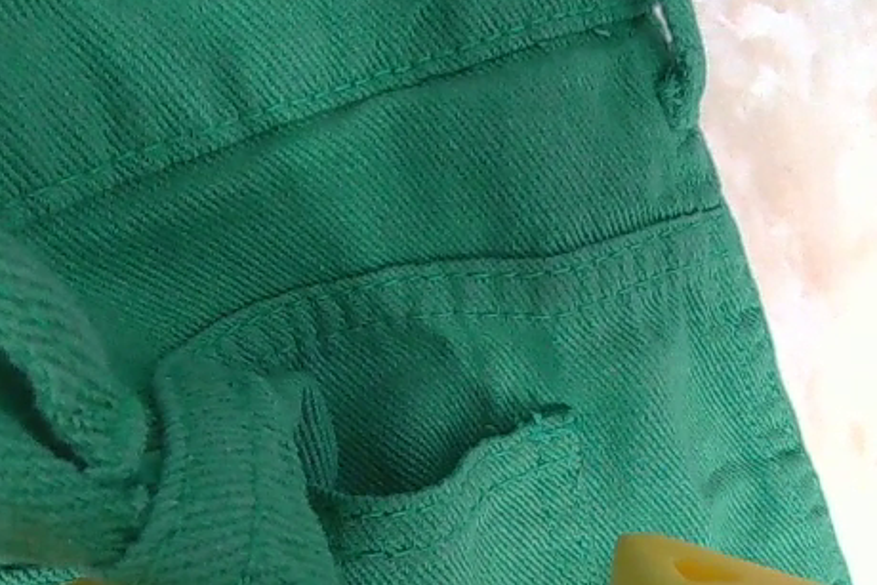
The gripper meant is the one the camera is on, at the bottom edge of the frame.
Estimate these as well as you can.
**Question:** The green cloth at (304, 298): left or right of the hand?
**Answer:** Left.

